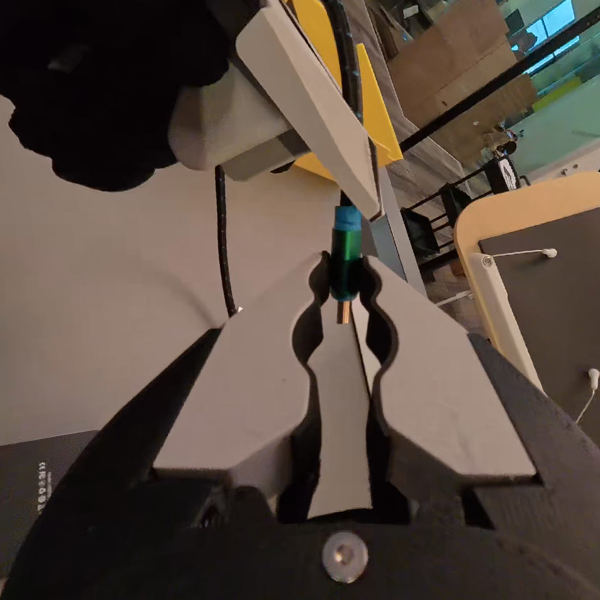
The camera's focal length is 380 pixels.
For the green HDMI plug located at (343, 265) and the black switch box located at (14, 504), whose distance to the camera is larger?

The black switch box is the farther one.

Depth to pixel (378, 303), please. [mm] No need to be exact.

Somewhere near 103 millimetres.

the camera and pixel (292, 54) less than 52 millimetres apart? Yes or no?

no

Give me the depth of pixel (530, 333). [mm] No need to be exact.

Roughly 382 millimetres from the viewpoint.

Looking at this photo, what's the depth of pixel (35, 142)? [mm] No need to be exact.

About 147 millimetres from the camera.

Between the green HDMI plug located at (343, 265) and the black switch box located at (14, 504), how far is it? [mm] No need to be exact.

approx 209 millimetres

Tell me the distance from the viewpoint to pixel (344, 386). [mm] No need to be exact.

The camera is 430 millimetres from pixel (344, 386).

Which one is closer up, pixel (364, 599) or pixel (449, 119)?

The closer one is pixel (364, 599).

